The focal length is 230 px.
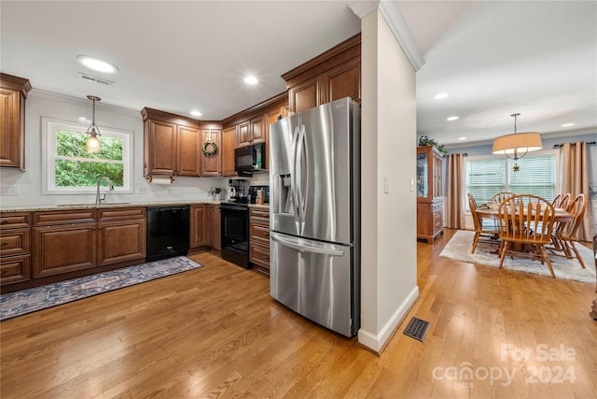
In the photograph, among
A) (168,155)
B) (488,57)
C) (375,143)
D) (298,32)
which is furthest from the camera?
(168,155)

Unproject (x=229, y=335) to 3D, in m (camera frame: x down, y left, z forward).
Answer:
(1.05, 0.53, 1.78)

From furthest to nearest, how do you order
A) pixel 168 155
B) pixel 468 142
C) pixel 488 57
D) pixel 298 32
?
pixel 468 142, pixel 168 155, pixel 488 57, pixel 298 32

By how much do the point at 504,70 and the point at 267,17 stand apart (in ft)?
8.49

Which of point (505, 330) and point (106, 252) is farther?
point (106, 252)

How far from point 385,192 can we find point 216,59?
2.04 m

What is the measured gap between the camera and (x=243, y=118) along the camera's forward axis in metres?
3.81

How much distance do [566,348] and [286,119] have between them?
8.74ft

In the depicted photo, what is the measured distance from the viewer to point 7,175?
2863 millimetres

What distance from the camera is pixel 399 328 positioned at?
6.07 feet

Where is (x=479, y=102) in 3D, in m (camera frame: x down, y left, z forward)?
(-1.42, -2.65, 3.36)

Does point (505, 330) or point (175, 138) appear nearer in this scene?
point (505, 330)

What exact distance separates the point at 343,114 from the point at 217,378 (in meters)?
1.88

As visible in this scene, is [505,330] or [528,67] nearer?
[505,330]

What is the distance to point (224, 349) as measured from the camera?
64.4 inches

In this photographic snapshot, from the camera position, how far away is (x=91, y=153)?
3.48m

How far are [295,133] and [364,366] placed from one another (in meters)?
1.77

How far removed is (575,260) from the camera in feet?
11.1

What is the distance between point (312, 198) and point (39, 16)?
8.08 ft

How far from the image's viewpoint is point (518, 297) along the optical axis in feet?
7.65

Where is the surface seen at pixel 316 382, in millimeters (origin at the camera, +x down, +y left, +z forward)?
(1071, -107, 1350)

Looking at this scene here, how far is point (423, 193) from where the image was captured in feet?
15.7

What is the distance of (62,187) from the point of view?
3.25 metres
